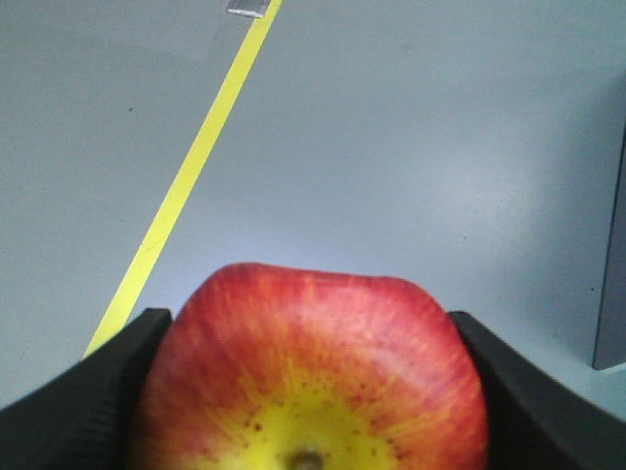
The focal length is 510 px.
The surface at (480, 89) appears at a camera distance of 50.9 in.
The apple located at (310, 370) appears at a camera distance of 3.6 in.
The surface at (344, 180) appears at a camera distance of 48.5 in.
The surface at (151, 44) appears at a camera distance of 57.0 in.
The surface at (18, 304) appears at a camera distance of 46.3 in.
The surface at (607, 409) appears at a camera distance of 39.6 in.
